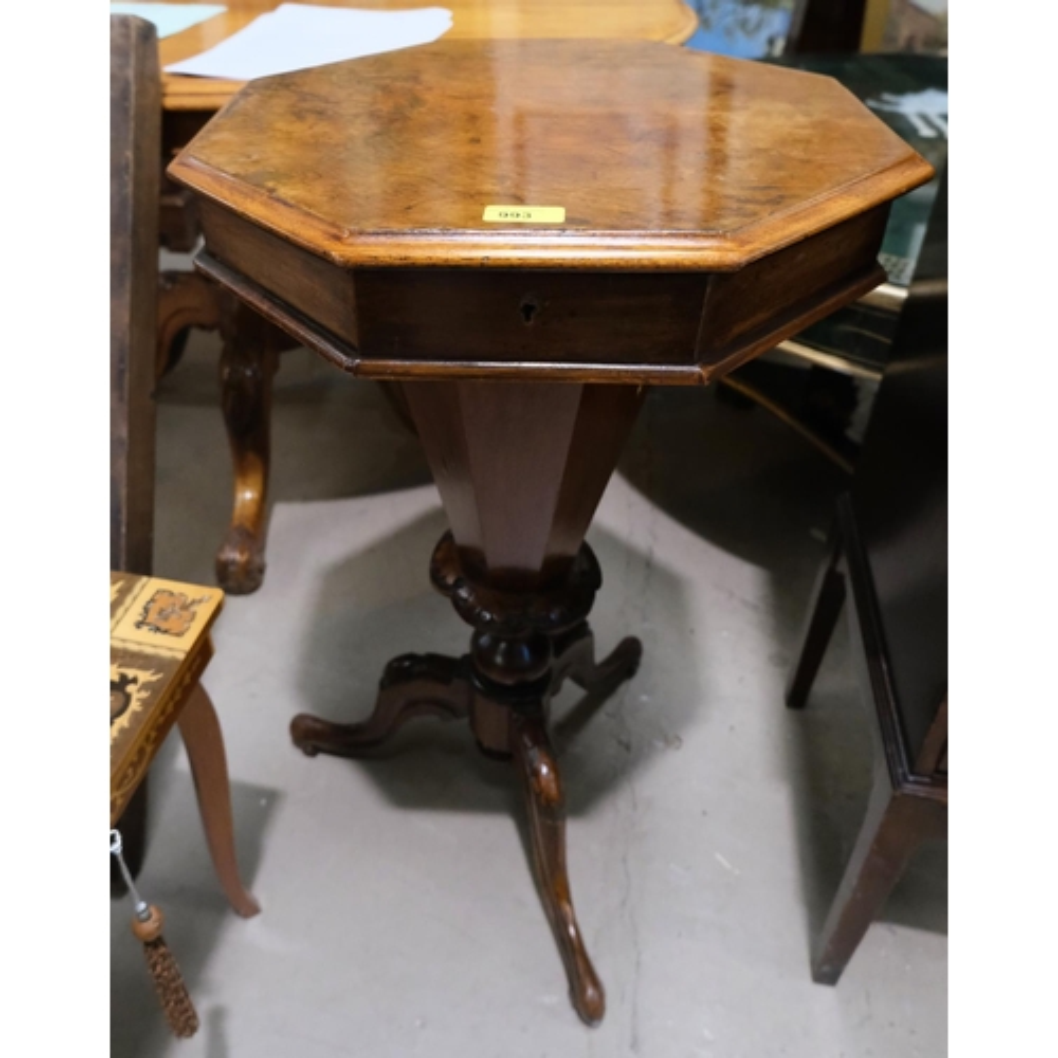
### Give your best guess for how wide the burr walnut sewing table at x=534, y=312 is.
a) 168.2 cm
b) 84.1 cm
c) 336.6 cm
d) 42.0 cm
d

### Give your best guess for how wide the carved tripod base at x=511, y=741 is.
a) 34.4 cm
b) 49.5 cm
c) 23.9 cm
a

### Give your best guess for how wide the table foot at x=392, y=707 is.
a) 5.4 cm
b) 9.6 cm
a

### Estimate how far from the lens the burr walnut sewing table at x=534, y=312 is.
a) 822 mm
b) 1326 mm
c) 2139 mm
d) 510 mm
a

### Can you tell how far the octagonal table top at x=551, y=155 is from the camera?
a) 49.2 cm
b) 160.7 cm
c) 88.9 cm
c

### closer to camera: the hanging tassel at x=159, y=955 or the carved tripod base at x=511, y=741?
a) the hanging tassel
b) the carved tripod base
a

